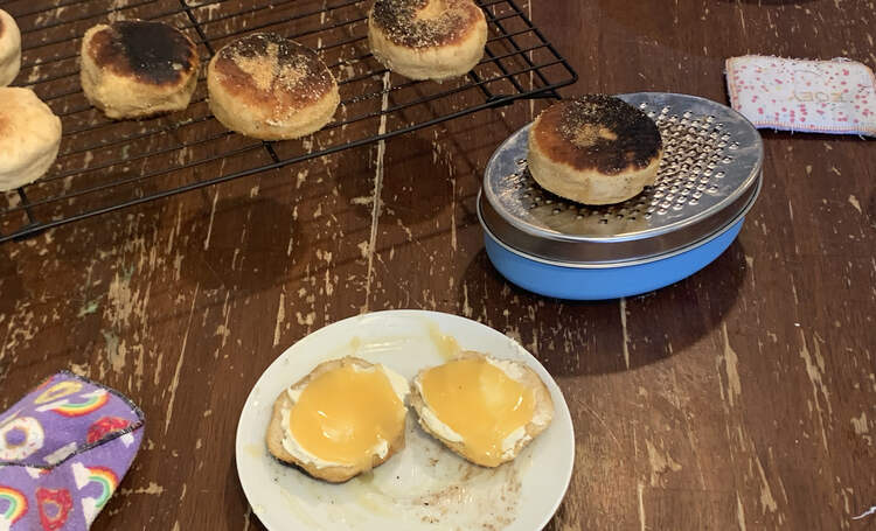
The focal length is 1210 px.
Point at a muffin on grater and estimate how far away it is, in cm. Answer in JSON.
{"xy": [595, 149], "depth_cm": 75.4}
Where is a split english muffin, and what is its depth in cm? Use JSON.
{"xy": [340, 419], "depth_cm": 69.7}
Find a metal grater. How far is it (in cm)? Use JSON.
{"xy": [645, 218], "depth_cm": 75.8}
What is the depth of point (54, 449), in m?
0.712
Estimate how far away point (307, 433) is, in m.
0.692
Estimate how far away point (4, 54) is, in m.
0.803
